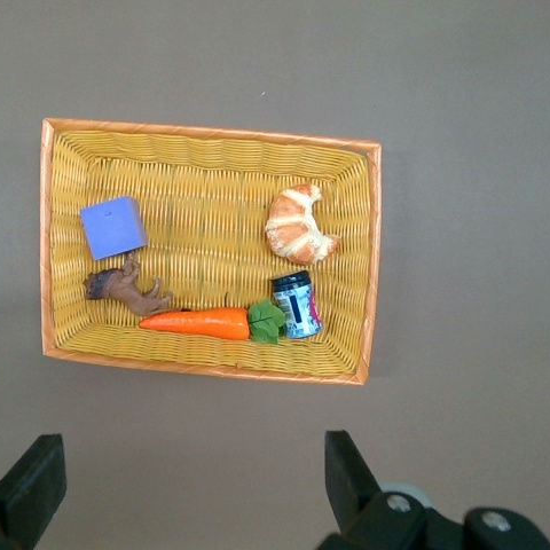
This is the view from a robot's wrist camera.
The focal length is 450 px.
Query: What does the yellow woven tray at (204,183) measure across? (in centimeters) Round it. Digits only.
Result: 39
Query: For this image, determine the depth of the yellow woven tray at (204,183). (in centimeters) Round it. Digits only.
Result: 57
